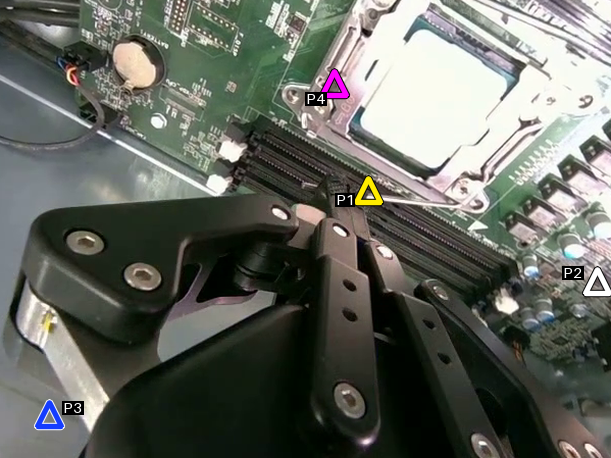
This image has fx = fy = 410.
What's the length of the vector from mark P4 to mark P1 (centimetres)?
5.2
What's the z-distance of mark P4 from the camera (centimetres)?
15.9
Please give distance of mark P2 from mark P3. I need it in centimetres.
22.8
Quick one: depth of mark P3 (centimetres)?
11.8
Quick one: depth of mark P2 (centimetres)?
19.0
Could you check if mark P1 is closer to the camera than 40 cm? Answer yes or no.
Yes.
